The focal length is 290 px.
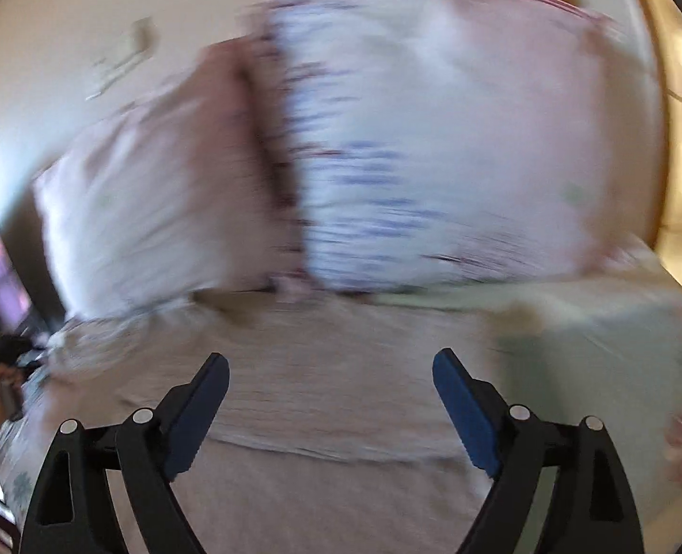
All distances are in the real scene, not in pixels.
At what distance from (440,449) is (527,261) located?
259 millimetres

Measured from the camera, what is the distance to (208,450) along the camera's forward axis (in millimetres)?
221

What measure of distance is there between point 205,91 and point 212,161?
10.4 cm

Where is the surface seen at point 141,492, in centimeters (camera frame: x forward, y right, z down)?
(3.5, -3.8, 4.2)

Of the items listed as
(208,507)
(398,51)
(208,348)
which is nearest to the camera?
(208,507)

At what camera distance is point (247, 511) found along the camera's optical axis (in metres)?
0.169

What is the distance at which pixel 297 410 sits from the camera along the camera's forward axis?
249 mm

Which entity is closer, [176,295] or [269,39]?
[269,39]

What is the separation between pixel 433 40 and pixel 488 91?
83 millimetres

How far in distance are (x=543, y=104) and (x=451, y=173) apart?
0.499 ft

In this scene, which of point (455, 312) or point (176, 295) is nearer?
point (455, 312)

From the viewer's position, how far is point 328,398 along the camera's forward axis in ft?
0.840

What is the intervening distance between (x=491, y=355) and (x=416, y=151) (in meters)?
0.234

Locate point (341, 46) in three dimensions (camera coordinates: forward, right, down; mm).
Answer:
(257, 2, -262)

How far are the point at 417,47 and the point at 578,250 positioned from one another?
0.324m

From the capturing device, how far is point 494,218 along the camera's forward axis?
1.033 ft

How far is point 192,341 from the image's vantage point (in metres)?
0.357

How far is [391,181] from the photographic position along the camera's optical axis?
32.7cm

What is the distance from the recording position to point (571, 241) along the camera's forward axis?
0.992 ft

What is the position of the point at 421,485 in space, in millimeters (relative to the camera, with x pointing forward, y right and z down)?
(173, 61, 156)

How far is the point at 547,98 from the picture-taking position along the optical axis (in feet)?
0.745

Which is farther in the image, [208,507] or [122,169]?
[122,169]

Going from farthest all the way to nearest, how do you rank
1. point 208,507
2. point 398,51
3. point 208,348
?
point 208,348, point 398,51, point 208,507
